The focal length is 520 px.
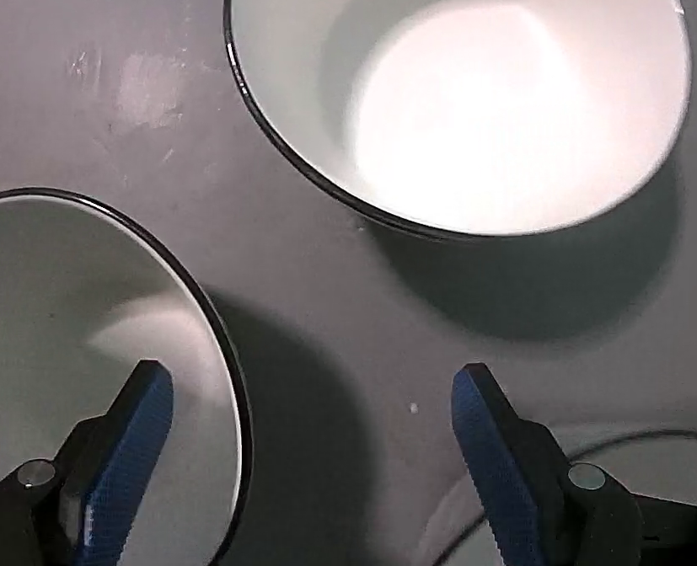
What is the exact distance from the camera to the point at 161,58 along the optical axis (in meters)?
0.16

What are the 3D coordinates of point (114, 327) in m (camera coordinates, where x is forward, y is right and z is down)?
(0.153, -0.074, 0.015)

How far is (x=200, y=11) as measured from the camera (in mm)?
162

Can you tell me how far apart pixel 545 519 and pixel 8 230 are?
0.441 ft

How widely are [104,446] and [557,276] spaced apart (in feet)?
0.45

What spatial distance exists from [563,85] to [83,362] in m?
0.17

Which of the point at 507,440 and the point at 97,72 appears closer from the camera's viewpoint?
the point at 507,440

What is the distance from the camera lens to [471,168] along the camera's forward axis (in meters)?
0.15

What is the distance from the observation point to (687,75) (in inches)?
3.66

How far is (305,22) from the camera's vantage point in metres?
0.13

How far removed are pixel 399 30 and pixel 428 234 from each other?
8.5 centimetres

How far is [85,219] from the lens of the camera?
109 millimetres

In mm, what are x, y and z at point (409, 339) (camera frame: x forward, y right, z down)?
(158, 19, 17)

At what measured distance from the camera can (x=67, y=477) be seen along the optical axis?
0.237 feet

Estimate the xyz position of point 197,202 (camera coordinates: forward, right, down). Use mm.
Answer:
(161, -48, -26)

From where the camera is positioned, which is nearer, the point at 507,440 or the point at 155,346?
the point at 507,440

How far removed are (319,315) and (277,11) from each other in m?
0.09

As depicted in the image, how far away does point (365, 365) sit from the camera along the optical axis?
0.16 m

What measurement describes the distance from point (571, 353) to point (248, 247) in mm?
109

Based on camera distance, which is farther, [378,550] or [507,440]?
[378,550]

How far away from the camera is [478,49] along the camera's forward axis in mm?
151
